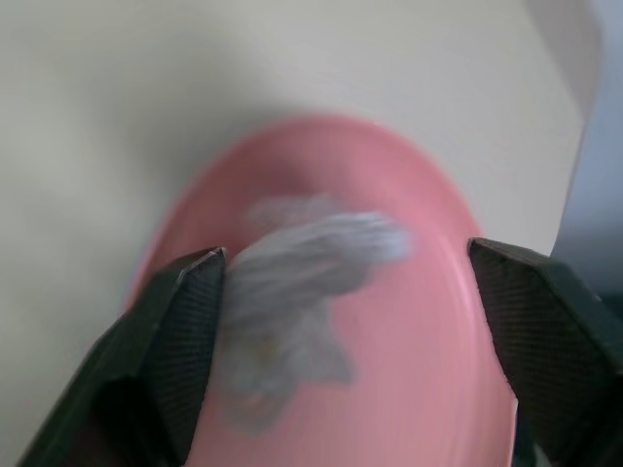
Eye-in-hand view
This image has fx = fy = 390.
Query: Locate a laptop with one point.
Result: No laptop in this image.
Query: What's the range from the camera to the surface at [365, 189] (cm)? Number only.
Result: 16.3
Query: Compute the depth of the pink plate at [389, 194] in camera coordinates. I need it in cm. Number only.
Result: 17.1
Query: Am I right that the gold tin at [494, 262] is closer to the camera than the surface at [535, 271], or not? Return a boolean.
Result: No gold tin in this image.
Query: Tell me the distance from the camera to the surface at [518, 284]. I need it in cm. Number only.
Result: 7.6
